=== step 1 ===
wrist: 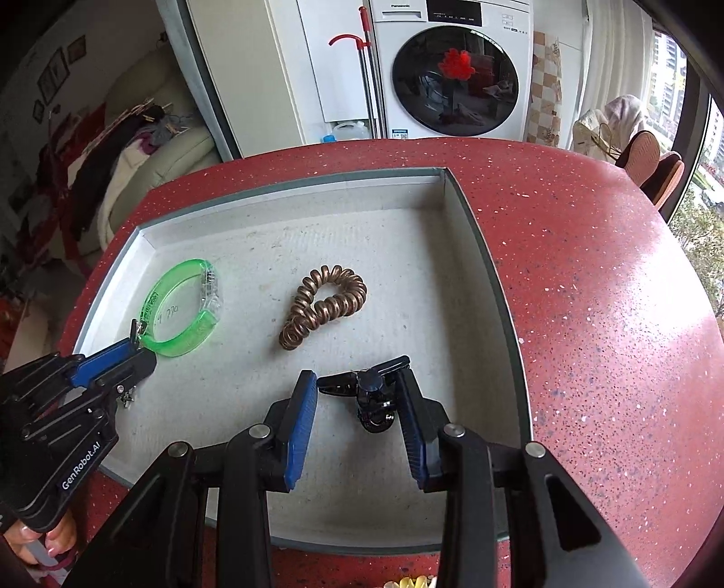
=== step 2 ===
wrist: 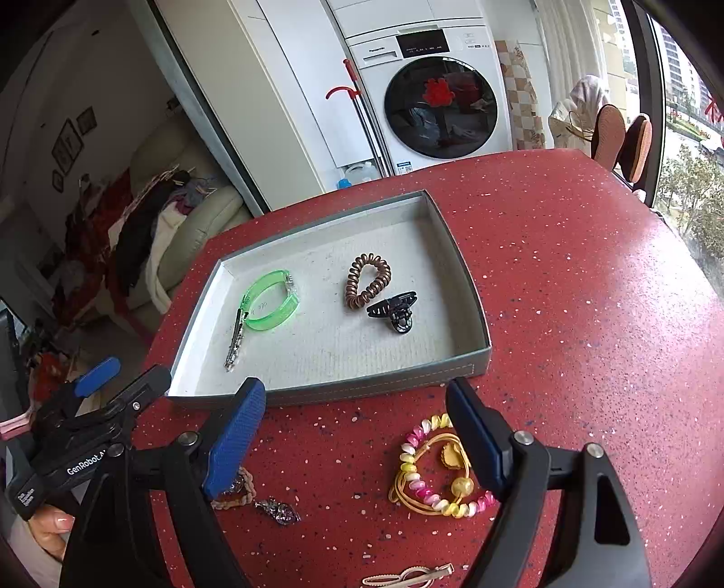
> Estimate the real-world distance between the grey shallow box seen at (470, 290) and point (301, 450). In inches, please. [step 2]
6.8
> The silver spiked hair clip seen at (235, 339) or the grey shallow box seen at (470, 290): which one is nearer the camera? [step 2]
grey shallow box
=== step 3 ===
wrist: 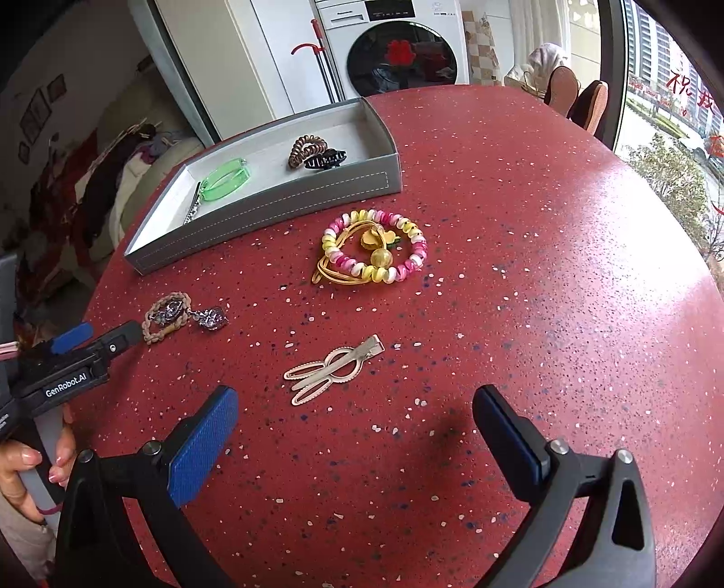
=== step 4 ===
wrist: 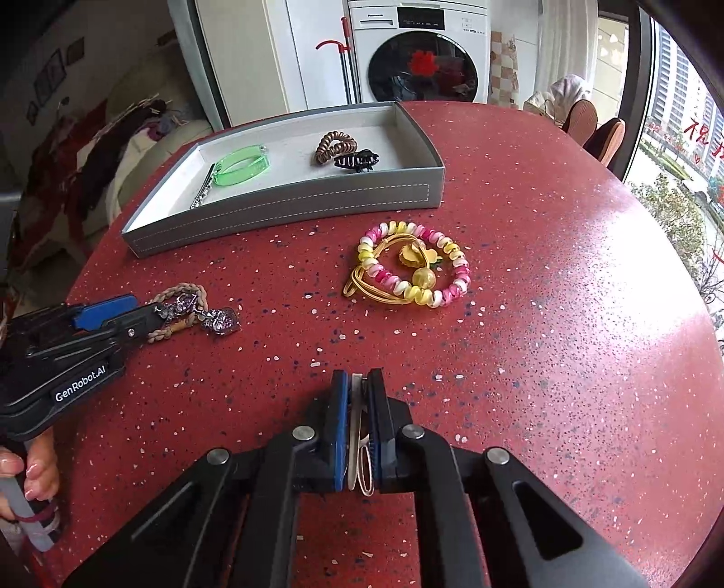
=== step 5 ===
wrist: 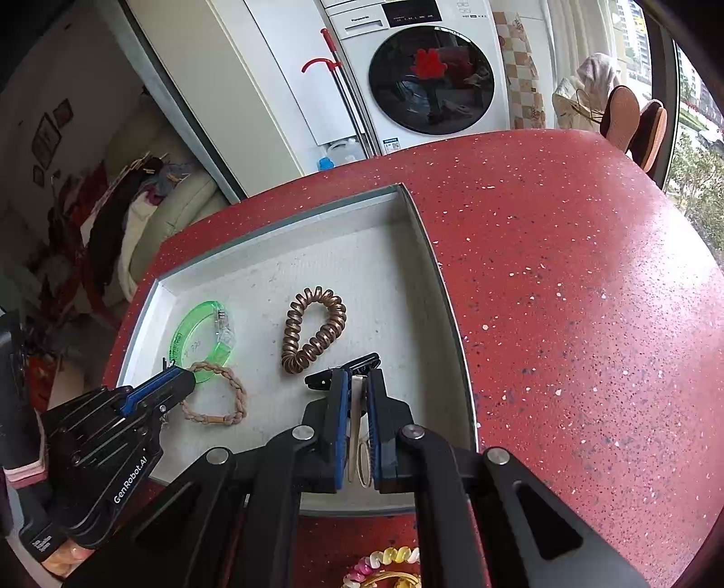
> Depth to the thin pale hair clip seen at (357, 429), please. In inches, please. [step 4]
4.2
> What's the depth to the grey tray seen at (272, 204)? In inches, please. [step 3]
8.1
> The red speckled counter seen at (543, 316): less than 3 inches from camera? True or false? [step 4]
False
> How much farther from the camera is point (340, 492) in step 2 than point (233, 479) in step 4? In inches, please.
3.8
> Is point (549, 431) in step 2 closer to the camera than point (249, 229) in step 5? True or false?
True
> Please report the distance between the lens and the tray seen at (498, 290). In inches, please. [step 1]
4.4
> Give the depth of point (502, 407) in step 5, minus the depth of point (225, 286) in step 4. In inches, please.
-2.1
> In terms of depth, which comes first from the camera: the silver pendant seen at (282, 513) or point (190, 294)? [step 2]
silver pendant seen at (282, 513)
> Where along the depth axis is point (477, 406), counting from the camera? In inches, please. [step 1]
4.5
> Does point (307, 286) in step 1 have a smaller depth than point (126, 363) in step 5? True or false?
True
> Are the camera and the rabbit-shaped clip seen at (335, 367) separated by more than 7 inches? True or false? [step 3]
False
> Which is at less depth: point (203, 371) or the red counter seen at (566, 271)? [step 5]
red counter seen at (566, 271)
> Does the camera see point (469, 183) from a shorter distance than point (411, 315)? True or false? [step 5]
False
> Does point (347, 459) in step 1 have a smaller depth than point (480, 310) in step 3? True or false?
True
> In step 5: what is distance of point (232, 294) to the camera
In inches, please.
9.6
